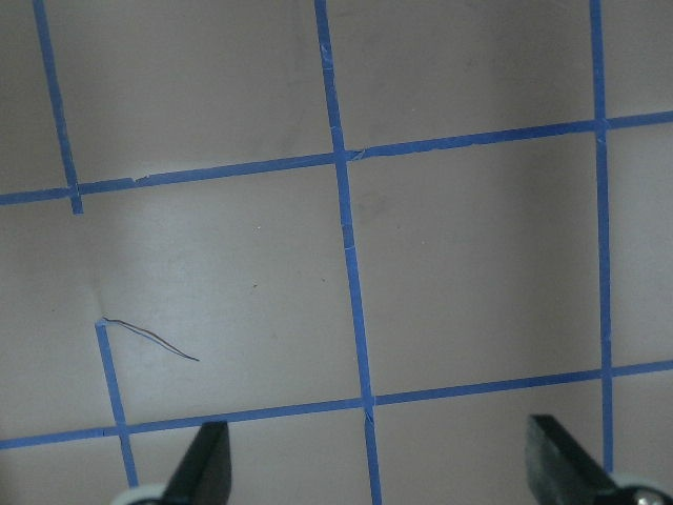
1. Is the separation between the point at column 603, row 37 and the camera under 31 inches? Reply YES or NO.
YES.
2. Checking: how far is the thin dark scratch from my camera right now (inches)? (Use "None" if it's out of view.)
18.5 inches.
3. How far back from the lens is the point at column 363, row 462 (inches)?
19.5 inches.
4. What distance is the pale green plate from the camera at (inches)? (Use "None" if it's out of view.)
None
